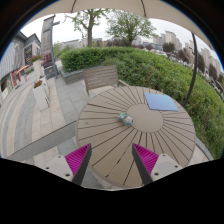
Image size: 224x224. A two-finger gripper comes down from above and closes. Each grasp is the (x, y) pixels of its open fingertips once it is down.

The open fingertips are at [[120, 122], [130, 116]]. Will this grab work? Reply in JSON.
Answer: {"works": true}

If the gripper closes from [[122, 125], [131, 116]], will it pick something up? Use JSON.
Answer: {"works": true}

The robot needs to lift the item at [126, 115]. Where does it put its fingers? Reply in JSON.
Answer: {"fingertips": [[120, 124], [133, 118]]}

